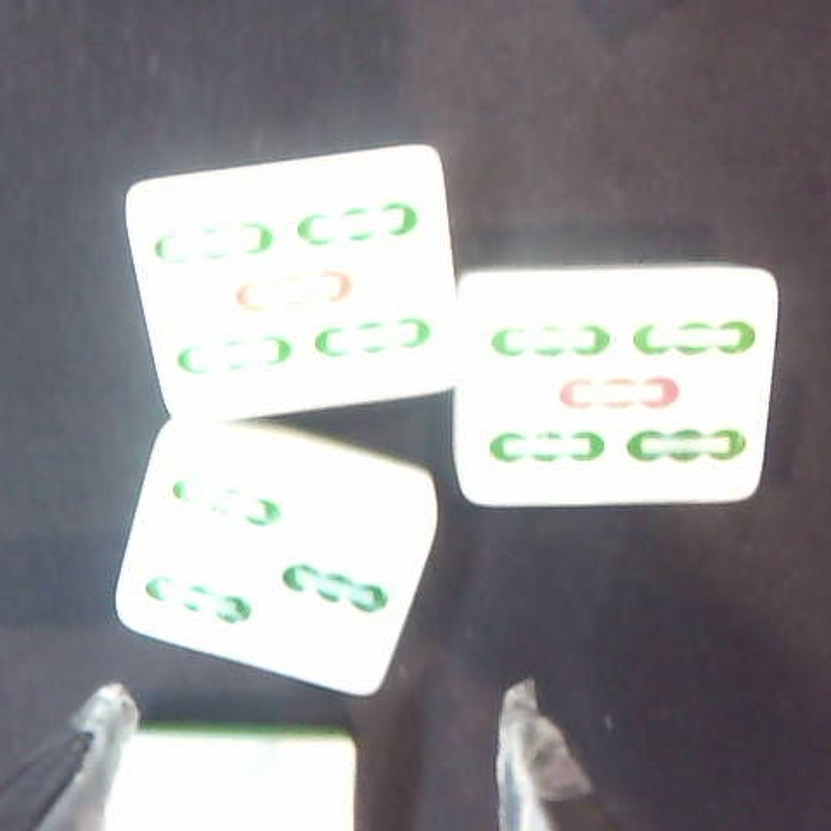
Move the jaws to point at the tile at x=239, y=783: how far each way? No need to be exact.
Left: 1 in and down: 2 in.
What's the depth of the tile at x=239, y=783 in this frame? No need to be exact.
6 in.
